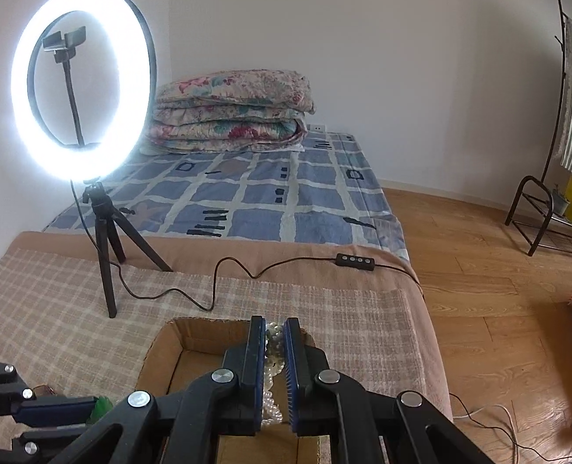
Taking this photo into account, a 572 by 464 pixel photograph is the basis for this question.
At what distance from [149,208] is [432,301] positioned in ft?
3.081

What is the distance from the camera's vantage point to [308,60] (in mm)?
1207

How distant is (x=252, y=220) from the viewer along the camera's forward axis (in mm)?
608

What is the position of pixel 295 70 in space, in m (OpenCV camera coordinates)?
(0.064, -0.858, 1.245)

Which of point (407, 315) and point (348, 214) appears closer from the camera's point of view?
point (407, 315)

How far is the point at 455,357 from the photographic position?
0.631 meters

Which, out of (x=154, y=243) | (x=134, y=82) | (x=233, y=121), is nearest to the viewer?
(x=134, y=82)

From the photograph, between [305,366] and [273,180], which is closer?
[305,366]

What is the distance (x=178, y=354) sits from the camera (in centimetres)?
29.1

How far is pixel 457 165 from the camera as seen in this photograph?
1.402 metres

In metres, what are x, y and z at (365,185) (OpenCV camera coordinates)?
(0.249, -0.148, 0.814)

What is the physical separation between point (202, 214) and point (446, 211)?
1367 millimetres

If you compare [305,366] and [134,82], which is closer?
[305,366]

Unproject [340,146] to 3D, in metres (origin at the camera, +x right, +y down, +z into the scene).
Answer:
(0.246, -0.384, 1.156)

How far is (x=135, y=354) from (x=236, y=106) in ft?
2.940

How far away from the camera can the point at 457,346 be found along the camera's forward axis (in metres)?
0.664

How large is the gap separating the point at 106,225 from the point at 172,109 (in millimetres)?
783

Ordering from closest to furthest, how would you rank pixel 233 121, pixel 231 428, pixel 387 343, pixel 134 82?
pixel 231 428, pixel 134 82, pixel 387 343, pixel 233 121

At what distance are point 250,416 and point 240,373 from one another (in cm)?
1.9

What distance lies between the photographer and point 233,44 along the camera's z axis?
1173 millimetres

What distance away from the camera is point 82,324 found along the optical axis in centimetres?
32.0

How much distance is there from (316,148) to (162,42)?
1.014 metres

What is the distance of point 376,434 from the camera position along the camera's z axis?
0.174 feet
